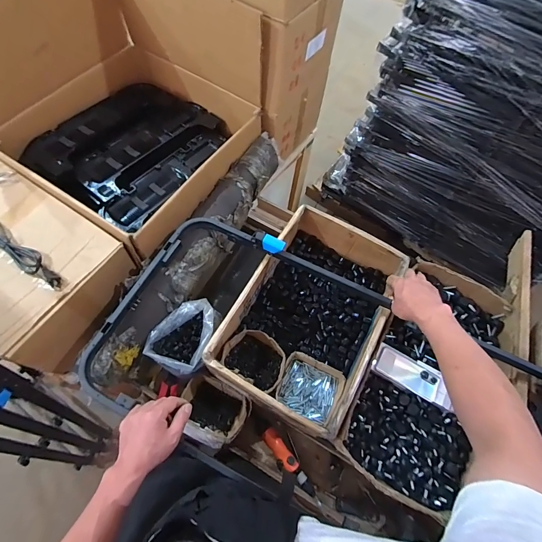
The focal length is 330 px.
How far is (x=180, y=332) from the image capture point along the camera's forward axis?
33.55 inches

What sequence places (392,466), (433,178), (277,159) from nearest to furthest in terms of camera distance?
(392,466), (277,159), (433,178)

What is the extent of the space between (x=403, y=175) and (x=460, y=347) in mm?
1259

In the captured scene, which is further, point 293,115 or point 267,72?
point 293,115

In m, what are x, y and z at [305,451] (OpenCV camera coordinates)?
(0.093, 0.485, 0.875)

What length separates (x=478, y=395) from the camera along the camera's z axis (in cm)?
45.7

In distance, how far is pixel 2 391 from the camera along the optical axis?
698 millimetres

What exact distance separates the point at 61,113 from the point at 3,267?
519 mm

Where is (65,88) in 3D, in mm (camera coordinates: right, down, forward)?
(-612, -543, 969)

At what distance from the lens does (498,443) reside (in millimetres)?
410

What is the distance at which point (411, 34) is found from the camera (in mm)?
1094

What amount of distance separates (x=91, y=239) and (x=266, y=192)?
35.19 inches

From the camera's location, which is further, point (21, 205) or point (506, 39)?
point (506, 39)

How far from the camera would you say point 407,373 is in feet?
2.87

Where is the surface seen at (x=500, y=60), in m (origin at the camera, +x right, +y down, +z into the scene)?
(0.712, -0.653, 1.012)

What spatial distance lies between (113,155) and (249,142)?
1.362ft

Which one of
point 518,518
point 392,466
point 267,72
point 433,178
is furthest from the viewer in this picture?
point 433,178

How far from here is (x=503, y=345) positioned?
871 millimetres

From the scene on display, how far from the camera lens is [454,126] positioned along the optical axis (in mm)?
1232

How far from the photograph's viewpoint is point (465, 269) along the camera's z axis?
166.3 centimetres

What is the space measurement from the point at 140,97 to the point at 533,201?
4.854 ft

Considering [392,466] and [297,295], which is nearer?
[392,466]

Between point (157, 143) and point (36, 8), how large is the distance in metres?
0.41
